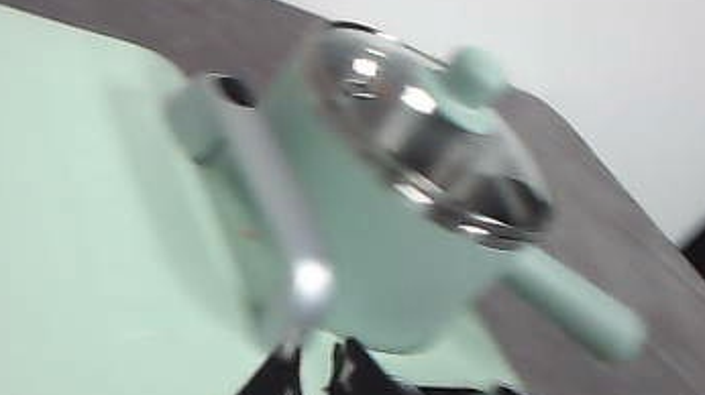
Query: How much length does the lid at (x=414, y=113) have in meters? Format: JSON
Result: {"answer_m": 0.154}
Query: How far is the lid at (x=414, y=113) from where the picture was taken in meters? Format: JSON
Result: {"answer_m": 0.456}
